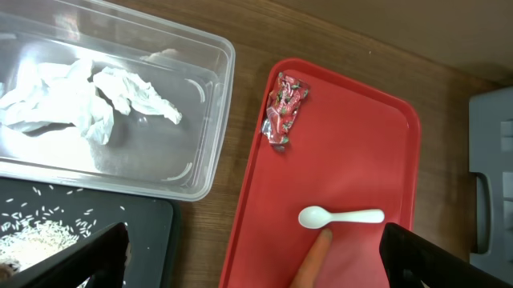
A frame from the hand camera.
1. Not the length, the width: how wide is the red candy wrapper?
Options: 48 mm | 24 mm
48 mm
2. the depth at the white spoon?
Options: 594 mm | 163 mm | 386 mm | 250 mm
386 mm
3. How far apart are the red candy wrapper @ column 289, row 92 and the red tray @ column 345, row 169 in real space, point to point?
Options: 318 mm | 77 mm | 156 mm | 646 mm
156 mm
